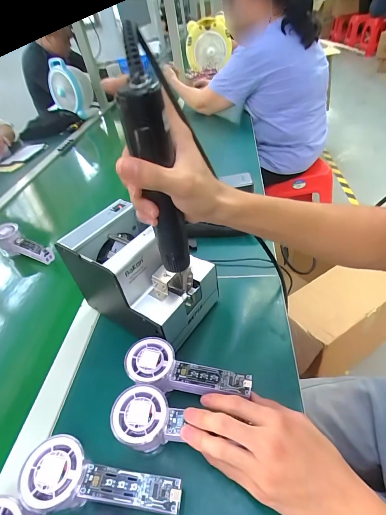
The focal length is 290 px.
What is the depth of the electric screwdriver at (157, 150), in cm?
26.6
